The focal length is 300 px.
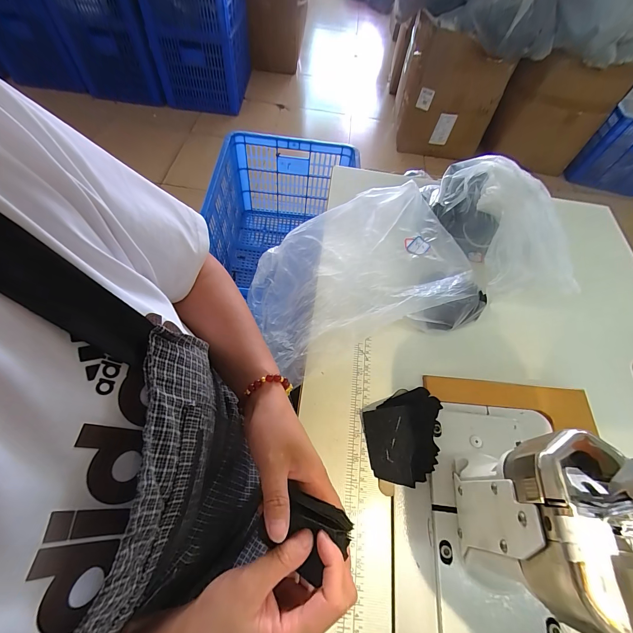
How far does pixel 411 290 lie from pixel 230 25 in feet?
7.277

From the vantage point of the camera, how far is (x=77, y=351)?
0.607 ft

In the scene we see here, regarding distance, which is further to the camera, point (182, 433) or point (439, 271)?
point (439, 271)

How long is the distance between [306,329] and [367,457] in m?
0.170

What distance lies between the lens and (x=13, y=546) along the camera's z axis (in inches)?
5.85

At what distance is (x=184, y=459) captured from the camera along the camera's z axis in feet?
0.731

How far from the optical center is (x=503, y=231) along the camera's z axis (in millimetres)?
395

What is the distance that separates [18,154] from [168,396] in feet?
0.554

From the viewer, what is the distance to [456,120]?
5.992 feet

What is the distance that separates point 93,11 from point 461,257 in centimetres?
243.0

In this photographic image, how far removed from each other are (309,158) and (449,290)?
81.9 centimetres

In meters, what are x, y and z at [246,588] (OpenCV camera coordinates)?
(-0.049, 0.192, 0.214)

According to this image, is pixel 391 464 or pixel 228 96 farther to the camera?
pixel 228 96

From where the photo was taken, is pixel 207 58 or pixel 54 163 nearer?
pixel 54 163

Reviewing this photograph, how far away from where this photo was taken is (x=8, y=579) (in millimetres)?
148

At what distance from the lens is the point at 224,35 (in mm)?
1771

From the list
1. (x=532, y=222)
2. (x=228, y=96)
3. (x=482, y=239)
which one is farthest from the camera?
(x=228, y=96)

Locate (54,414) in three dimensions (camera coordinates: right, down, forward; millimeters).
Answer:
(-148, 55, 171)

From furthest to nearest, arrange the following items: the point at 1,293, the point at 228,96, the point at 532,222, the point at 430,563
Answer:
the point at 228,96, the point at 532,222, the point at 430,563, the point at 1,293

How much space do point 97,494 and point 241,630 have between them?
5.18 inches

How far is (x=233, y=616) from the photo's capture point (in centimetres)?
20.5

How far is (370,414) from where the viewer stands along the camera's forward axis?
0.351 m

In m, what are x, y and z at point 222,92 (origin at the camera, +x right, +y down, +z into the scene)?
(-0.615, -1.473, 1.989)
